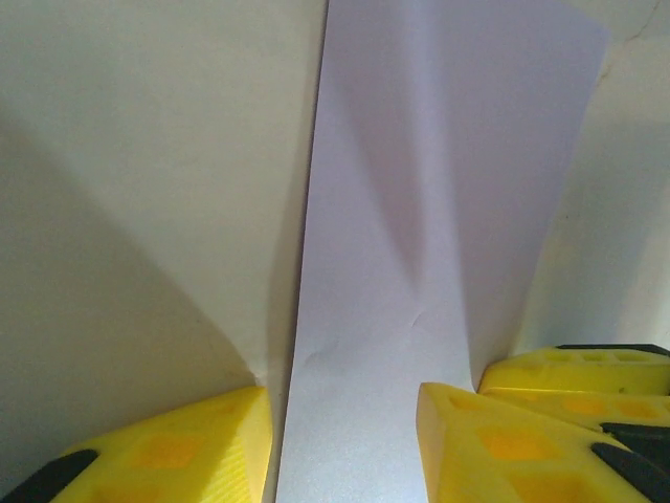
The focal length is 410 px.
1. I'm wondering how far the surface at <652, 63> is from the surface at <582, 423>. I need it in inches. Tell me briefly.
5.9 in
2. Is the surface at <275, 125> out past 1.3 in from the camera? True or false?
true
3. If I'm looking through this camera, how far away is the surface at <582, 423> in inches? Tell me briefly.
It's about 4.2 in away.
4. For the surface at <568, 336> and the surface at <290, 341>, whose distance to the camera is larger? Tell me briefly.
The surface at <568, 336> is deeper.
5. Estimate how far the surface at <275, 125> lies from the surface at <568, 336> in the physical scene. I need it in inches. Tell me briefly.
Around 7.1 in, point to point.
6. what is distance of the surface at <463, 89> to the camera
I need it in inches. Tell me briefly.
The depth is 4.0 in.
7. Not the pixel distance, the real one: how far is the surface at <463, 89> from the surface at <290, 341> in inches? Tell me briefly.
It comes to 2.9 in.
